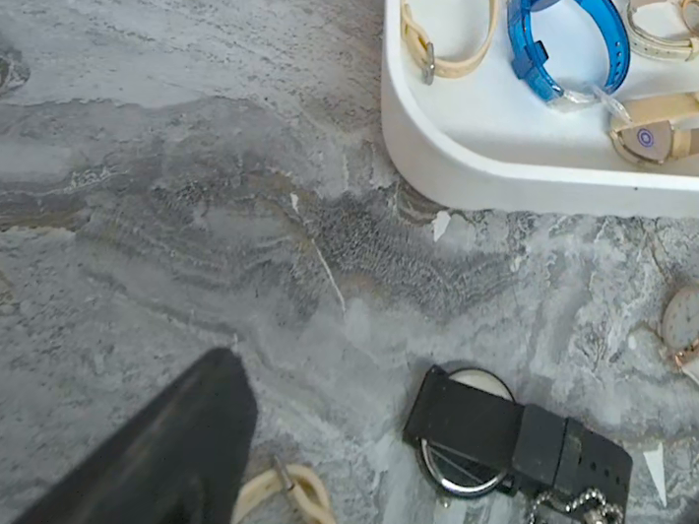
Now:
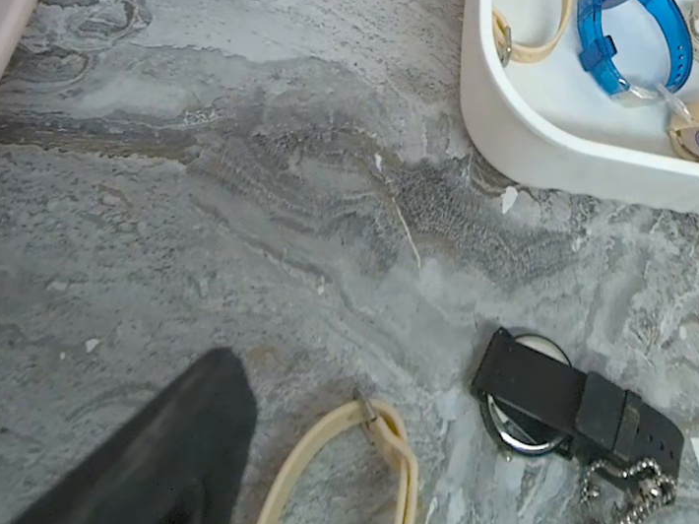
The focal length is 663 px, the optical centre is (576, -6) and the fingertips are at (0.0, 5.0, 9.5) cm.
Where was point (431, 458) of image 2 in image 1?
[362, 515]
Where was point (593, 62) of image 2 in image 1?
[525, 70]
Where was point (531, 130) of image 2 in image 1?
[448, 159]
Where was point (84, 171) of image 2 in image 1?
out of view
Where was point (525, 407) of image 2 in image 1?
[460, 449]
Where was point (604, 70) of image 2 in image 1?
[537, 77]
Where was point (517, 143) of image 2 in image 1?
[440, 169]
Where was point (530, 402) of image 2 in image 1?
[465, 443]
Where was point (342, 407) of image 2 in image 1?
[259, 476]
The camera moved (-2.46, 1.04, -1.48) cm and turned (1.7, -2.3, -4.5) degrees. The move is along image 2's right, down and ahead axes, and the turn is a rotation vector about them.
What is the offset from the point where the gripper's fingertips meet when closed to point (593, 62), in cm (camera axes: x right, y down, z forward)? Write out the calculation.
Match in image 1: (525, 70)
Lens distortion: small
Corrected for the turn = (525, 70) rotated by (-1.7, 2.3, 4.5) degrees = (545, 87)
Disparity in x = 545 − 593 = -48 px
Pixels from centre = 545 − 576 = -31 px
Depth = (focal length × move right − pixels from centre × move ahead) ÷ disparity = (663 × (-2.46) − (-31) × (-1.48)) ÷ (-48) = (-1630.98 − 45.88) ÷ (-48) = -1676.86 ÷ (-48) = 34.9 cm
Right of the camera ≈ 0.9 cm
Down from the camera ≈ 3.4 cm
From the fingertips = (right, down, depth) − fingertips = (0.9, 3.4, 34.9) − (0.0, 5.0, 9.5) = (0.9, -1.6, 25.4) cm
Would closing now pinch that exact spot? no
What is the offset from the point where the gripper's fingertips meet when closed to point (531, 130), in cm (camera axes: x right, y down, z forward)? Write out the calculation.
Match in image 1: (448, 159)
Lens distortion: small
Corrected for the turn = (448, 159) rotated by (-1.7, 2.3, 4.5) degrees = (461, 169)
Disparity in x = 461 − 531 = -70 px
Pixels from centre = 461 − 576 = -115 px
Depth = (focal length × move right − pixels from centre × move ahead) ÷ disparity = (663 × (-2.46) − (-115) × (-1.48)) ÷ (-70) = (-1630.98 − 170.2) ÷ (-70) = -1801.18 ÷ (-70) = 25.7 cm
Right of the camera ≈ -1.8 cm
Down from the camera ≈ 4.9 cm
From the fingertips = (right, down, depth) − fingertips = (-1.8, 4.9, 25.7) − (0.0, 5.0, 9.5) = (-1.8, -0.1, 16.2) cm
Would closing now pinch that exact spot? no
